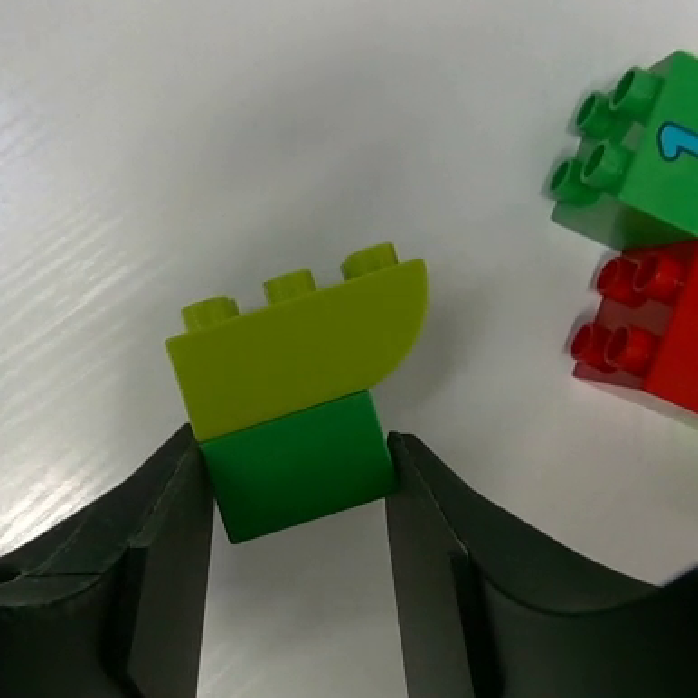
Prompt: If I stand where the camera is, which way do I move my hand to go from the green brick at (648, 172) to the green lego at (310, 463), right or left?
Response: Left

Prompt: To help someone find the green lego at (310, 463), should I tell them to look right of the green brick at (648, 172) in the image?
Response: No

